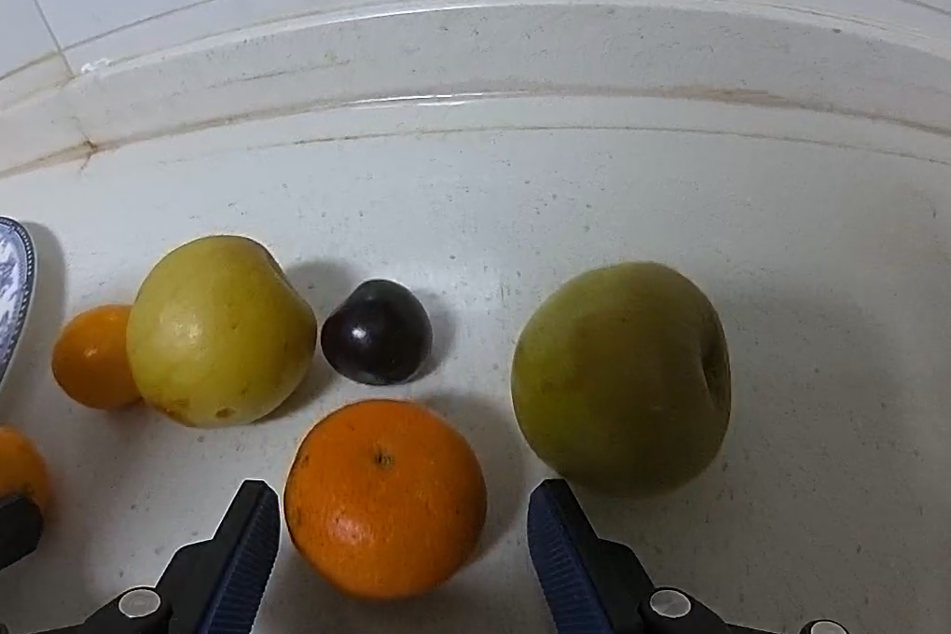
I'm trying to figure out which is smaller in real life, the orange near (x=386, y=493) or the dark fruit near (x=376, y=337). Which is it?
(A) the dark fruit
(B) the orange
(A) the dark fruit
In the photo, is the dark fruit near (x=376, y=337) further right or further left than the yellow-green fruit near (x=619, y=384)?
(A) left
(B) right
(A) left
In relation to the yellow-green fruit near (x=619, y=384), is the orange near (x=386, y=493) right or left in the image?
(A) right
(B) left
(B) left
